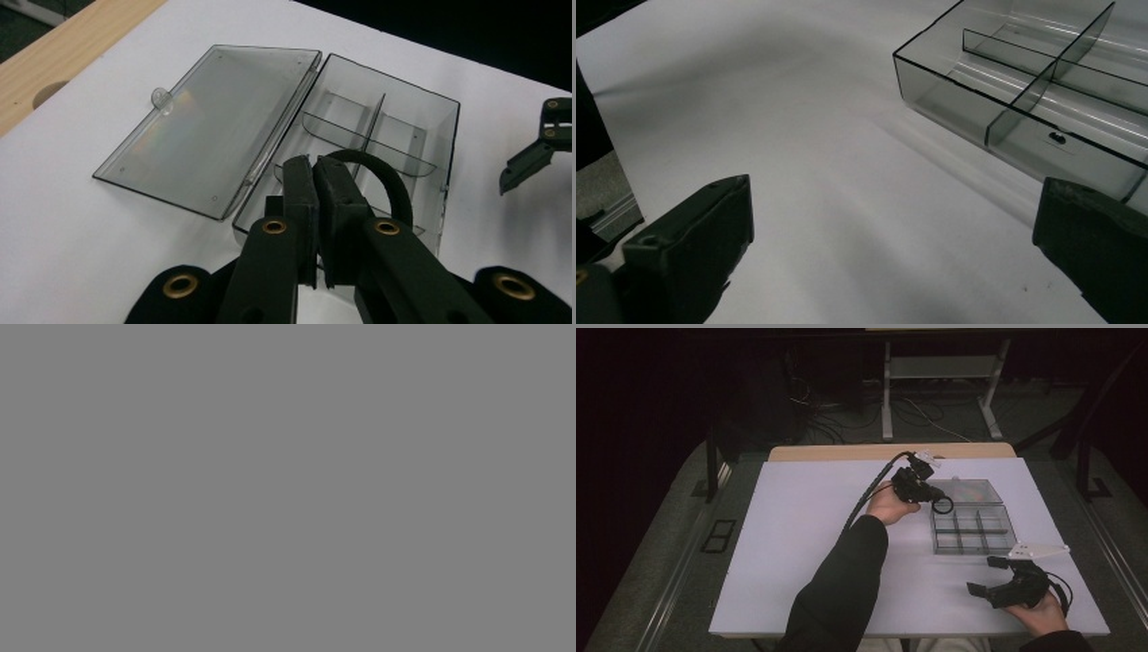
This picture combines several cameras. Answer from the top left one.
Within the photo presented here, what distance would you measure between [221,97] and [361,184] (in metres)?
0.152

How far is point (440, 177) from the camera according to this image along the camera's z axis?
0.726ft

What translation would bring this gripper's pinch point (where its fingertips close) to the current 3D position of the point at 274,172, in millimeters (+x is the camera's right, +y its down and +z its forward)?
(-19, 0, 121)

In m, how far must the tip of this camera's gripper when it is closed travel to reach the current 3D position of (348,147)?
0.156

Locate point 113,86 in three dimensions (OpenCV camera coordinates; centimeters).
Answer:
(-16.3, -7.1, 27.6)

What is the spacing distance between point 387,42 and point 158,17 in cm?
27.1

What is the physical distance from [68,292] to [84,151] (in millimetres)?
108

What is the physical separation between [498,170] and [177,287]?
12.03 inches

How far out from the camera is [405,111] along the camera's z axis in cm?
27.7

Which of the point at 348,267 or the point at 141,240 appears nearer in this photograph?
the point at 348,267

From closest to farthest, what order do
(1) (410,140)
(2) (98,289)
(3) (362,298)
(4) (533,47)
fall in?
(3) (362,298) < (2) (98,289) < (1) (410,140) < (4) (533,47)

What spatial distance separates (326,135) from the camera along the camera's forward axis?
0.260 meters

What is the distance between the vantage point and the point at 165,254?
0.668ft

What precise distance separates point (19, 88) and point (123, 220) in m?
0.208

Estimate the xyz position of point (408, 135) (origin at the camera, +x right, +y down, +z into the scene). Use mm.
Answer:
(117, -25, 280)

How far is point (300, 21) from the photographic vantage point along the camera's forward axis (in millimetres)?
356

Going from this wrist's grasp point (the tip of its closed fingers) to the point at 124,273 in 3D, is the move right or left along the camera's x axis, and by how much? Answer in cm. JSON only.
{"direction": "left", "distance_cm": 11.8}

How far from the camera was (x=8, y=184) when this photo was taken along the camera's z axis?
218mm

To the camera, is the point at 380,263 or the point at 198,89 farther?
the point at 198,89

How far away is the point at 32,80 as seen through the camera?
0.301 m

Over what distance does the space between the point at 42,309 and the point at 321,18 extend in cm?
38.0

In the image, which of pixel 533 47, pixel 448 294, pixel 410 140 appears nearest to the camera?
pixel 448 294

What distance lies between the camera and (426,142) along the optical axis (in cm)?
27.8

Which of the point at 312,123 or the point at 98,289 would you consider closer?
the point at 98,289

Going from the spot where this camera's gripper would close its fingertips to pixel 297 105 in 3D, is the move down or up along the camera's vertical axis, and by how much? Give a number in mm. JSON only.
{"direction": "up", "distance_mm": 51}

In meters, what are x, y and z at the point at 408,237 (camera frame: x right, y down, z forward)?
(0.029, 0.018, 0.070)

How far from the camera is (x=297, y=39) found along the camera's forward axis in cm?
33.9
